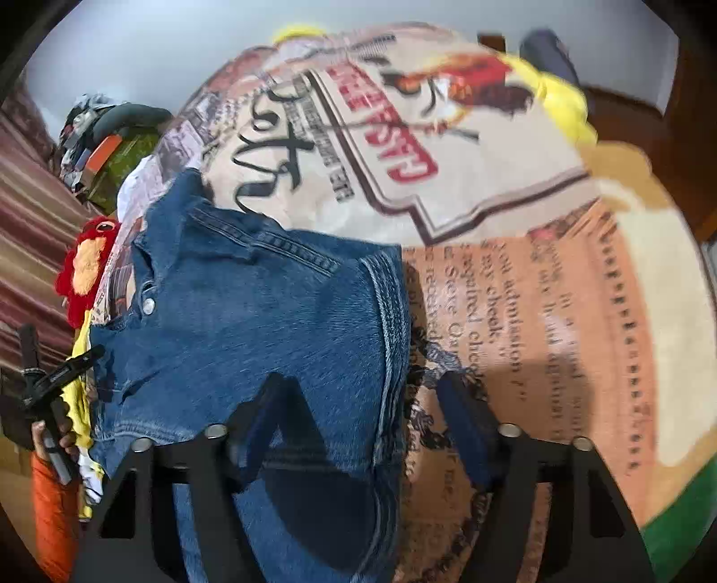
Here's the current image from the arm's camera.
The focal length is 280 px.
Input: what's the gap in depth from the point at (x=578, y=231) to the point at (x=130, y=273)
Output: Around 20.4 cm.
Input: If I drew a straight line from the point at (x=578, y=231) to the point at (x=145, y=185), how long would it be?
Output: Around 70.1 cm.
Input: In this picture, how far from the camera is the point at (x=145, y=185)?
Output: Around 41.8 cm.
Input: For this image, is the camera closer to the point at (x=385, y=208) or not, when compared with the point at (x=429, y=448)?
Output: No.
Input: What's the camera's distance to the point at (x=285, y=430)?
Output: Around 11.4 cm.
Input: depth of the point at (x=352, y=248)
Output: Around 16.2 cm.
